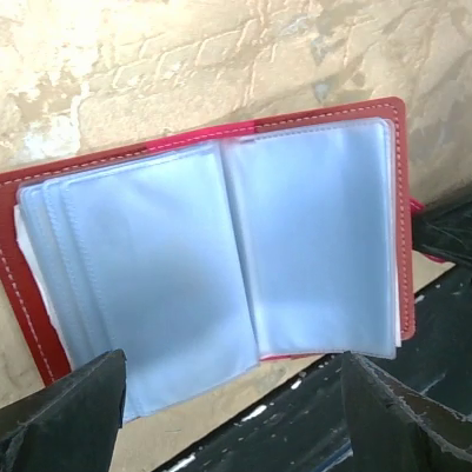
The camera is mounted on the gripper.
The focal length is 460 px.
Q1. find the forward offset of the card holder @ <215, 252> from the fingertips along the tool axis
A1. Approx. 0.045 m.

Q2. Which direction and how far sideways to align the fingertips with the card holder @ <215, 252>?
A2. Left: 0.007 m.

